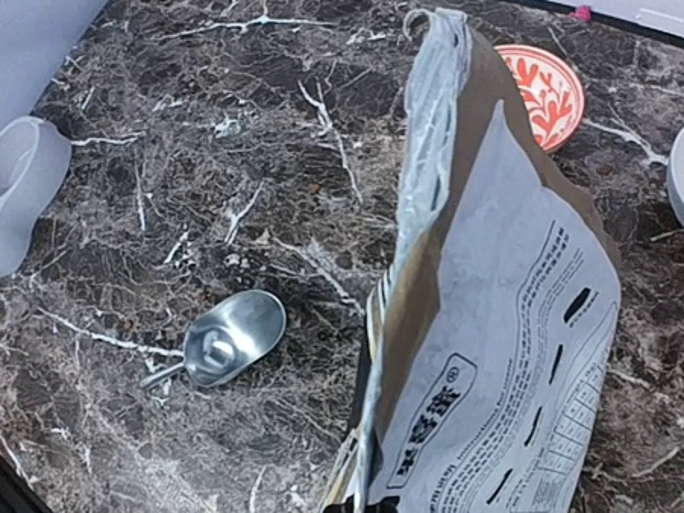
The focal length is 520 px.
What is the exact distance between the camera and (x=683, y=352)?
0.340m

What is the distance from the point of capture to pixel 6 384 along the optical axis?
0.524 m

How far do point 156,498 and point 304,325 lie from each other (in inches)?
8.44

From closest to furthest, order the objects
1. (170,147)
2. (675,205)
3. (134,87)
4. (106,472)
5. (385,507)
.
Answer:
1. (385,507)
2. (675,205)
3. (106,472)
4. (170,147)
5. (134,87)

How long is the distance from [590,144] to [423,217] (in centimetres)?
38.7

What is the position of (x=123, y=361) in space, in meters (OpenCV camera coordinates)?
(-0.219, 0.105, 0.483)

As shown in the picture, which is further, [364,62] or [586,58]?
[364,62]

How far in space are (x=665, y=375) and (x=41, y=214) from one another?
2.311 feet

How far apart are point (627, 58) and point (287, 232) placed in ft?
1.242

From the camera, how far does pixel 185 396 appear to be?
0.450 metres

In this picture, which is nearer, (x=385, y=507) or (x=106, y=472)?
(x=385, y=507)

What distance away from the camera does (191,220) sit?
0.517 metres

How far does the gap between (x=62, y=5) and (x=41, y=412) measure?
649 millimetres

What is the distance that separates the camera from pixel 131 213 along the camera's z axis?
0.547m

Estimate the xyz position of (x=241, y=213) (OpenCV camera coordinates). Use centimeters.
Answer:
(-9.8, -4.2, 50.1)

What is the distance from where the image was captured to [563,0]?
1.628ft

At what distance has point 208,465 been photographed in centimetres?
42.1

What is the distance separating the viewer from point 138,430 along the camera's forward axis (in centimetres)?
45.2

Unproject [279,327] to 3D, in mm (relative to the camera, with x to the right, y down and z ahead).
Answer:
(-46, 52, 381)

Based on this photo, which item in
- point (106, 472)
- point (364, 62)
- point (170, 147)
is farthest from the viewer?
point (170, 147)

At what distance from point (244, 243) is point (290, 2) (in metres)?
0.324

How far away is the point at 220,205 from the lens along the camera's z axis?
1.681 ft

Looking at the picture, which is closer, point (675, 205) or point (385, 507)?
point (385, 507)
